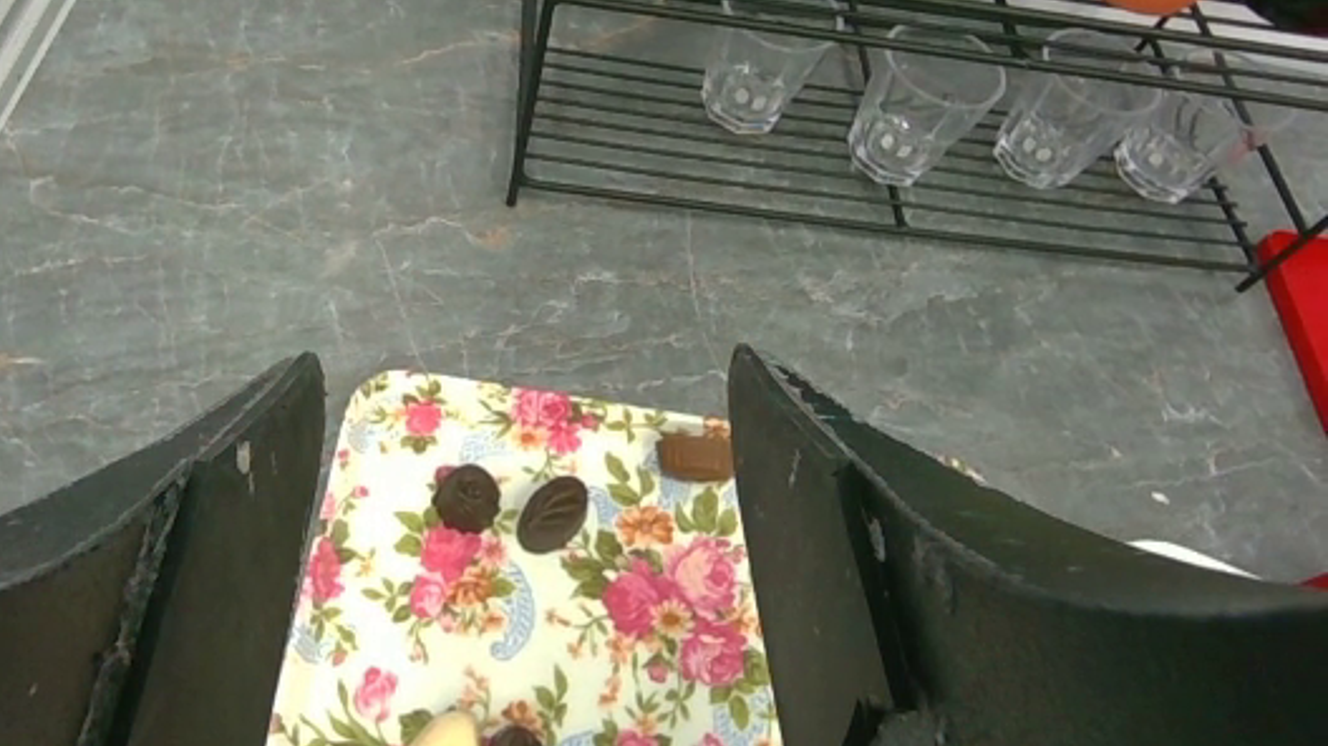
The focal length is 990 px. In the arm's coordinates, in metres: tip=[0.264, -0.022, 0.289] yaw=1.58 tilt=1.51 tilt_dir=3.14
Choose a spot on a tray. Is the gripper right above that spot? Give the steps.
Tray: pixel (618, 646)
Where the gripper would land: (432, 725)
Error right in the picture ~ 0.074 m
Error up in the picture ~ 0.032 m
Picture right, in the arm's axes = (cos(yaw), sin(yaw)) = (cos(1.58), sin(1.58)) = (-0.009, 1.000)
Picture up, in the arm's axes = (-sin(yaw), cos(yaw)) = (-1.000, -0.009)
Move = error right * picture right + error up * picture up = 0.074 * (-0.009, 1.000) + 0.032 * (-1.000, -0.009) = (-0.033, 0.074) m
Goal = tip + move = (0.264, -0.022) + (-0.033, 0.074) = (0.231, 0.052) m
Distance to move = sqrt((-0.033)**2 + 0.074**2) = 0.081 m
Lined up (within 0.02 m)? 0.081 >= 0.02, so no
